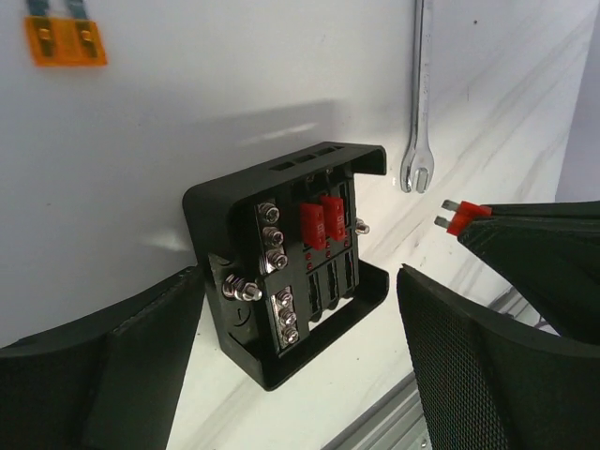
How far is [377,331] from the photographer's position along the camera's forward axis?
0.888 ft

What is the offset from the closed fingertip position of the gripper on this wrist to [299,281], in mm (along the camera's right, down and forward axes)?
(6, 5, 1)

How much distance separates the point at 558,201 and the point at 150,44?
62.9 cm

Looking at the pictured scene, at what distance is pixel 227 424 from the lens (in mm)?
187

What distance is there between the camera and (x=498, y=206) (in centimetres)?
15.2

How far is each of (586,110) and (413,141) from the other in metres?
0.440

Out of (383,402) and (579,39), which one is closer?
(383,402)

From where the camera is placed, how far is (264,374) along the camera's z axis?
14.7cm

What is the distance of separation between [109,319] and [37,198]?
49 mm

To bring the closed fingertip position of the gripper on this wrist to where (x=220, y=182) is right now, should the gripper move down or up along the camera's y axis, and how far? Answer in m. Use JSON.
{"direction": "up", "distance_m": 0.035}

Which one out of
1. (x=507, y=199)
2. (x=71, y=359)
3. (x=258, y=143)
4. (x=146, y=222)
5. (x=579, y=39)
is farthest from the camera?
(x=579, y=39)

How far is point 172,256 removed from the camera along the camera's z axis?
0.145 meters

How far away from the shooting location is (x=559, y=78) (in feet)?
1.406

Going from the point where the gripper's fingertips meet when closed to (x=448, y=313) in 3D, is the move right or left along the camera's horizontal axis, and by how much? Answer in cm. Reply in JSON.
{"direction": "right", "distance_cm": 4.6}

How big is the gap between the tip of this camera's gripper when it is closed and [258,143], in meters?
0.056

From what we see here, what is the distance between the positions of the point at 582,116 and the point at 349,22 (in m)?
0.506

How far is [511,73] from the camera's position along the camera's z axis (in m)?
0.328

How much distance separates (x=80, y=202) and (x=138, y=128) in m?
0.031

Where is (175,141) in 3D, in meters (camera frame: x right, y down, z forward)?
(-0.046, -0.032, 0.135)

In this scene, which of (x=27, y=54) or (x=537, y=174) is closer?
(x=27, y=54)

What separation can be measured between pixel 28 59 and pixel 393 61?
17.5 centimetres

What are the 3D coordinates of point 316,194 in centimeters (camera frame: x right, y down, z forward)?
(0.7, -1.3, 15.0)

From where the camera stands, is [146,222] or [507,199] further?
[507,199]

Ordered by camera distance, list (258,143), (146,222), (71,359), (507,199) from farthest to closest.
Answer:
(507,199) → (258,143) → (146,222) → (71,359)

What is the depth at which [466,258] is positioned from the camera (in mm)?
356

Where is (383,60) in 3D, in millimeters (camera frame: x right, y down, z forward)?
(47, -93, 203)

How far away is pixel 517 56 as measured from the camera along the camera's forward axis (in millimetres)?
331
